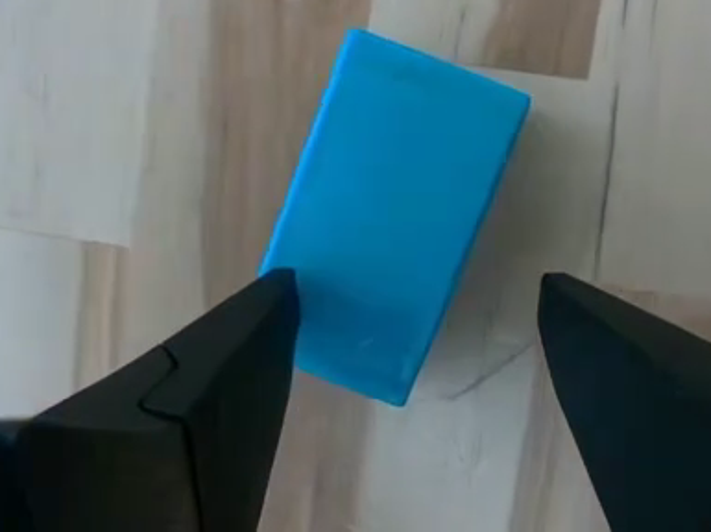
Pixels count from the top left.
fingers-to-teal block vertical offset, tool frame ... up 1.9 centimeters
the teal block lateral displacement relative to the gripper ... left 0.4 centimeters
